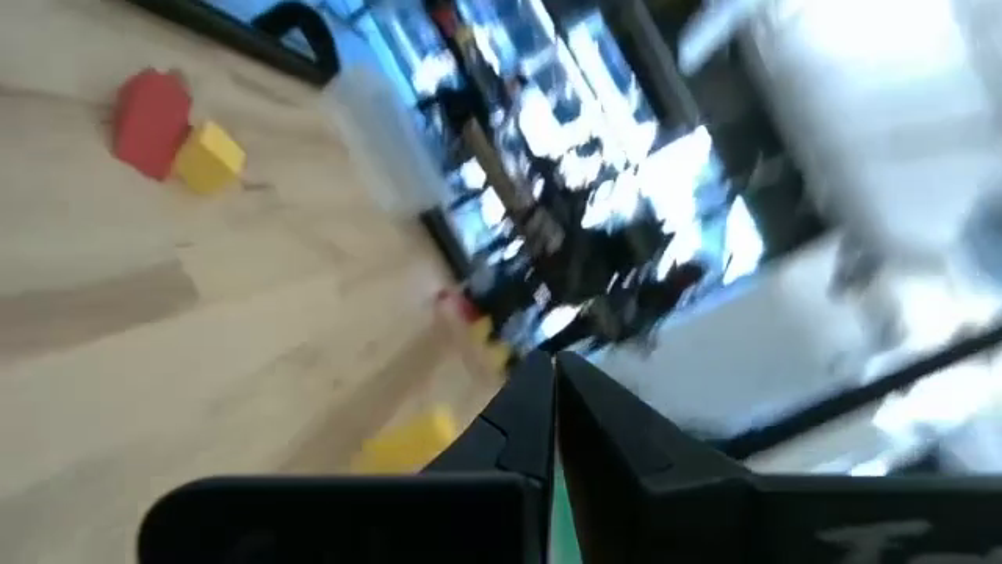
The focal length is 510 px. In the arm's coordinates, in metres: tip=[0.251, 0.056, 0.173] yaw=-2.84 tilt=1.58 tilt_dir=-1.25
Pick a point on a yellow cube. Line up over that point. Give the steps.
Yellow cube: pixel (210, 159)
Spot straight below the gripper: below the picture
Offset right in the picture ≈ -0.118 m
Offset up in the picture ≈ 0.224 m
Picture right, in the arm's axes = (cos(yaw), sin(yaw)) = (cos(-2.84), sin(-2.84)) = (-0.955, -0.297)
Picture up, in the arm's axes = (-sin(yaw), cos(yaw)) = (0.297, -0.955)
Move = offset right · picture right + offset up · picture up = -0.118 · (-0.955, -0.297) + 0.224 · (0.297, -0.955) = (0.179, -0.179) m
Goal = tip + move = (0.251, 0.056) + (0.179, -0.179) = (0.430, -0.123) m
Distance to move = √(0.179² + (-0.179)²) = 0.253 m
Lined up to begin with (within 0.02 m)? 0.253 ≥ 0.02, so no
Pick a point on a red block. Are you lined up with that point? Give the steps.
Red block: pixel (154, 101)
Spot straight below the gripper: below the picture
Offset right in the picture ≈ -0.159 m
Offset up in the picture ≈ 0.219 m
Picture right, in the arm's axes = (cos(yaw), sin(yaw)) = (cos(-2.84), sin(-2.84)) = (-0.955, -0.297)
Picture up, in the arm's axes = (-sin(yaw), cos(yaw)) = (0.297, -0.955)
Move = offset right · picture right + offset up · picture up = -0.159 · (-0.955, -0.297) + 0.219 · (0.297, -0.955) = (0.217, -0.162) m
Goal = tip + move = (0.251, 0.056) + (0.217, -0.162) = (0.468, -0.106) m
Distance to move = √(0.217² + (-0.162)²) = 0.271 m
Lined up (within 0.02 m)? 0.271 ≥ 0.02, so no
